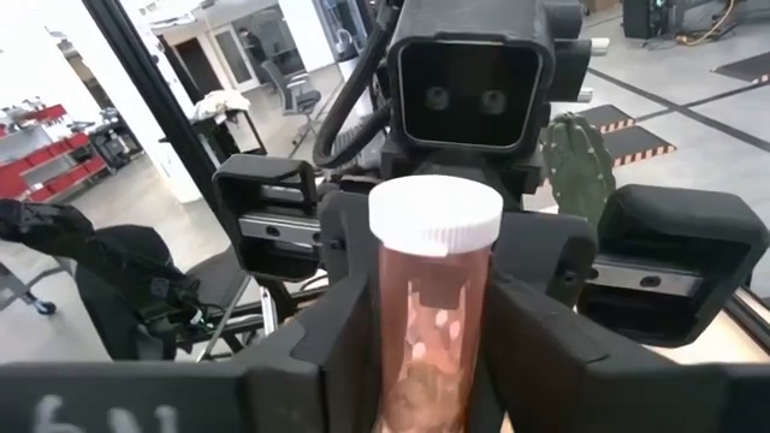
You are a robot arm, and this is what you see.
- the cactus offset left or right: 18.5 cm right.
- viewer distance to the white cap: 7.8 cm.
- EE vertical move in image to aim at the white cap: Up.
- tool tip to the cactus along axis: 31.3 cm.
